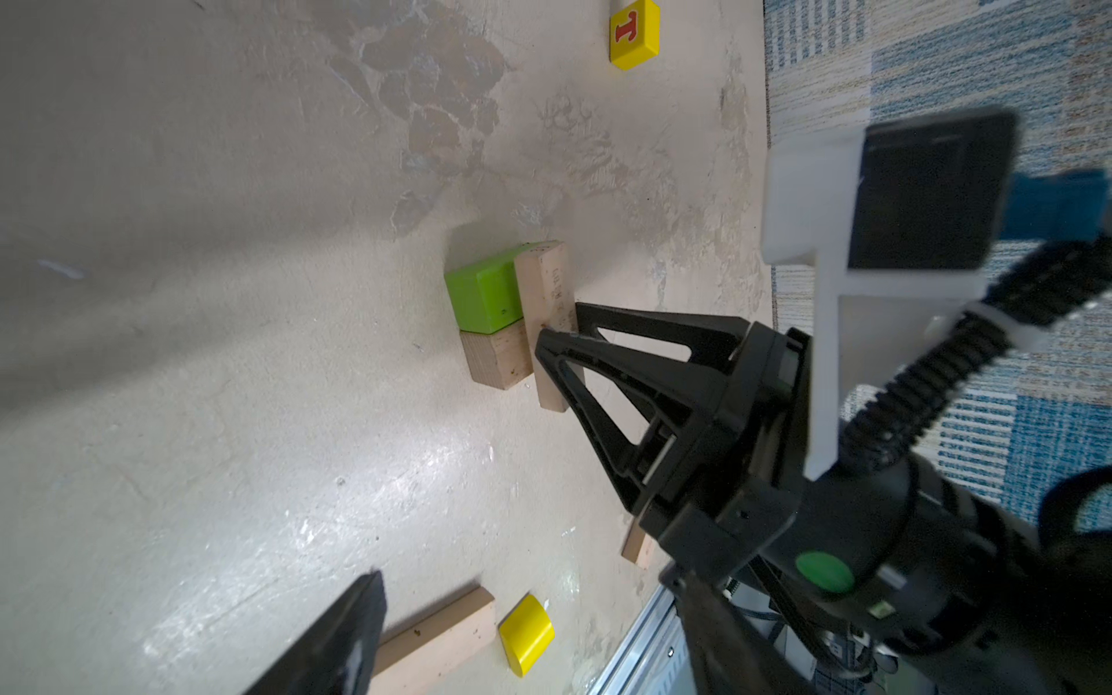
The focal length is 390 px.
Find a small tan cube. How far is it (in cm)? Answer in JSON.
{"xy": [500, 360], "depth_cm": 19.7}
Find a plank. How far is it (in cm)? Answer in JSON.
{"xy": [414, 659], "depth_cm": 19.3}
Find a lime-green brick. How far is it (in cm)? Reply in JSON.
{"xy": [484, 295], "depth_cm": 18.7}
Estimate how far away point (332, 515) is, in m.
0.17
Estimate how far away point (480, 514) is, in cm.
23.2
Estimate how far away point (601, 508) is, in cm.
31.6
